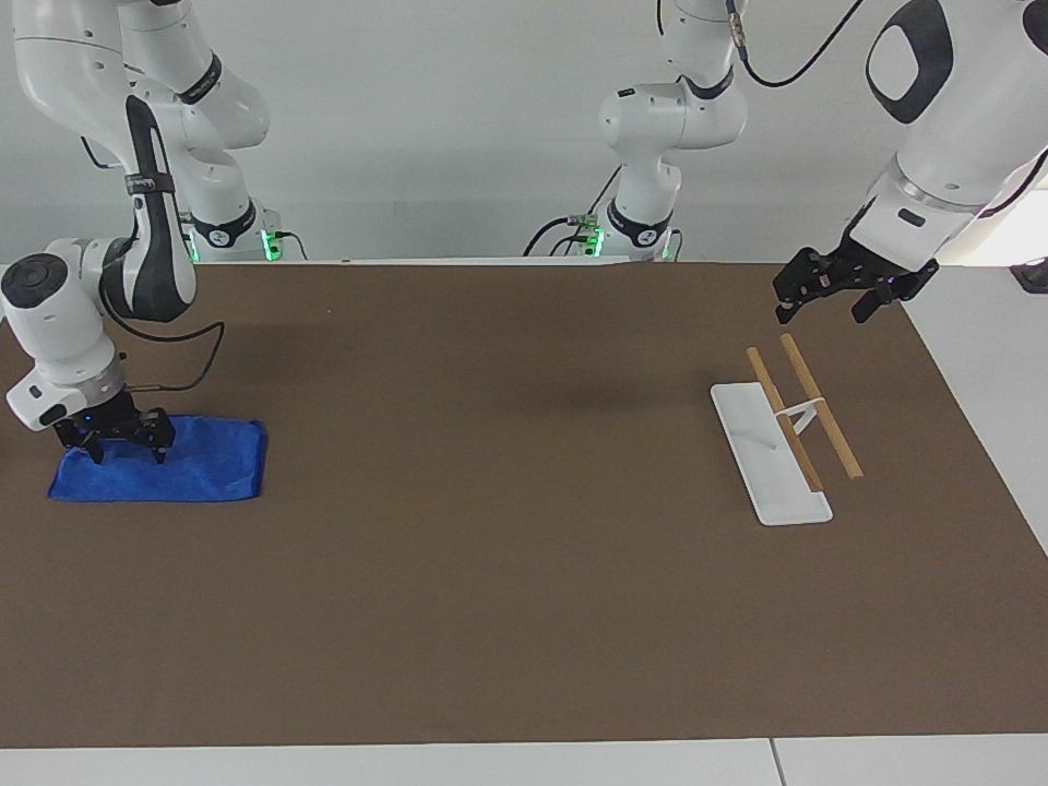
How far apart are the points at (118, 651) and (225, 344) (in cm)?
50.2
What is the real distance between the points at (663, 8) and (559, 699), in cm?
100.7
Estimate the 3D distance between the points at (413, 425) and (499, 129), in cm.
102.2
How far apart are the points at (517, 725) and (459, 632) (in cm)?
12.7
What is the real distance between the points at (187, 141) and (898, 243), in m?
1.022
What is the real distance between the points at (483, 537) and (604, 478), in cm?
20.6
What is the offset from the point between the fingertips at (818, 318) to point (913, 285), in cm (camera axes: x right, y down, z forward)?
6.3, -2.7, -6.4
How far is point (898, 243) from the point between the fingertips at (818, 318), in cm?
21.0
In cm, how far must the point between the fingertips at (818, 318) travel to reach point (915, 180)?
22.3
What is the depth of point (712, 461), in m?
1.004
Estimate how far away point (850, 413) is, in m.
1.071
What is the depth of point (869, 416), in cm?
106.8
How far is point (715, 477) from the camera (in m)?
0.991
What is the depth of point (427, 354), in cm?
112.1
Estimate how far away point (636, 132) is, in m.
1.125
